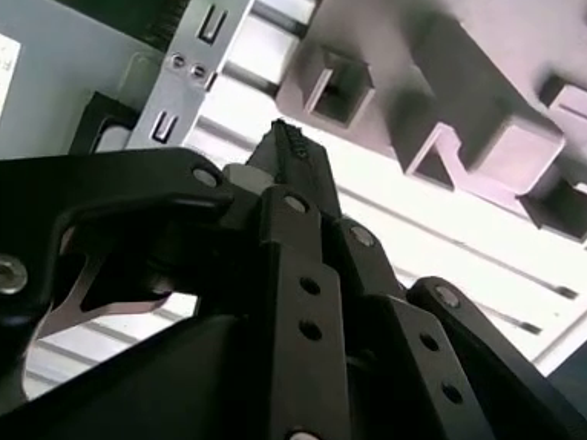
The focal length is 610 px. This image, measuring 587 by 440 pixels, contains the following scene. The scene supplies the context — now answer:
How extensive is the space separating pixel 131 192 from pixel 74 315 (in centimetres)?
2.3

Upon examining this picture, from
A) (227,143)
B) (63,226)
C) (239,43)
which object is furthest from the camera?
(227,143)

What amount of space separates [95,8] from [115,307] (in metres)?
0.123

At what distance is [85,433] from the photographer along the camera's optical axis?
6.3 centimetres

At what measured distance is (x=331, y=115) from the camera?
0.331 m

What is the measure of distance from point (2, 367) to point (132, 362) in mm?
17

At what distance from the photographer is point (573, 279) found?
455mm

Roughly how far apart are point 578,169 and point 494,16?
108 mm

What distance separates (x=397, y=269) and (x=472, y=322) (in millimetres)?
328

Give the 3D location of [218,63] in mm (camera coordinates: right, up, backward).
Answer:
(-23, 47, -182)

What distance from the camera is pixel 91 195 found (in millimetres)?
95

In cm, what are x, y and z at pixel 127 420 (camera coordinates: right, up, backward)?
(-1.9, -2.2, -6.7)

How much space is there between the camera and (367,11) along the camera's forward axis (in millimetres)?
337

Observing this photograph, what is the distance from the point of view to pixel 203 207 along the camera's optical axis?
0.111 m

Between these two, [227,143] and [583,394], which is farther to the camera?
[583,394]

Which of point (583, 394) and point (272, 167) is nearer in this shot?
point (272, 167)

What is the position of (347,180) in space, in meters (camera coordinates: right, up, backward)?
(0.034, 0.026, -0.402)

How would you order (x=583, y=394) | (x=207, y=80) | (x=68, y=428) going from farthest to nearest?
(x=583, y=394) > (x=207, y=80) > (x=68, y=428)

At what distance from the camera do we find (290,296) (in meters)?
0.091

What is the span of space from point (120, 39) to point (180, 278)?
0.355ft

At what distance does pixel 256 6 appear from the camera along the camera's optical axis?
1.112 ft

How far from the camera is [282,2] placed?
33.8 centimetres

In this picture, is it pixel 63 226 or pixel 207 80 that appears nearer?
pixel 63 226
